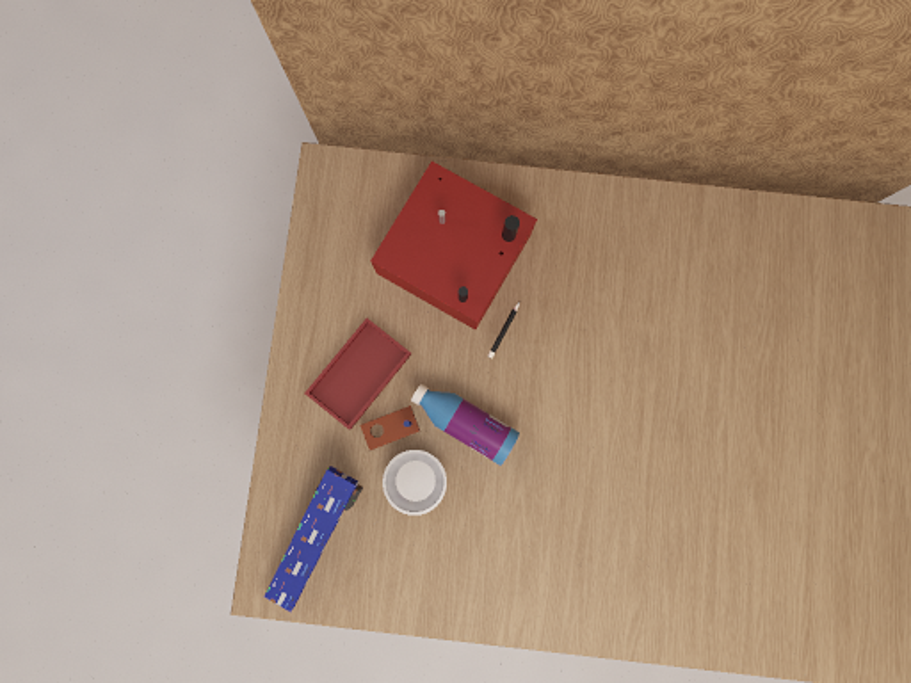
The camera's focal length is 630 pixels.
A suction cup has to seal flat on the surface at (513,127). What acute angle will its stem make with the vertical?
About 90 deg

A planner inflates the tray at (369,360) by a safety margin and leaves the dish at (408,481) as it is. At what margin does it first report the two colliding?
About 0.08 metres

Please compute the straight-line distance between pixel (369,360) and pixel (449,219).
About 0.25 metres

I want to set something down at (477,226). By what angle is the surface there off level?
About 0 deg

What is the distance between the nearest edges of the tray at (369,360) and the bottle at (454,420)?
About 0.04 metres

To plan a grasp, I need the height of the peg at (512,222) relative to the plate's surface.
About 0.06 metres

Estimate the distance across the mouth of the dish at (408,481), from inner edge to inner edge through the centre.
About 0.09 metres

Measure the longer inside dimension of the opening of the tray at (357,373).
About 0.14 metres

